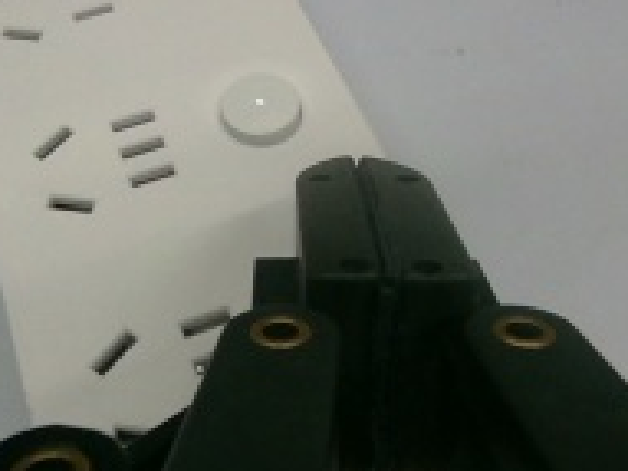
The depth of the spot at <235, 156> is 13.0 cm.
Between the spot at <320, 11> and the white power strip near <106, 139>, the one more in the foreground is the white power strip near <106, 139>.
Of the spot at <294, 278> and the spot at <494, 456>, the lower depth value goes to the spot at <494, 456>.
Along the camera's viewing axis, the spot at <67, 11> is 14.8 cm out.
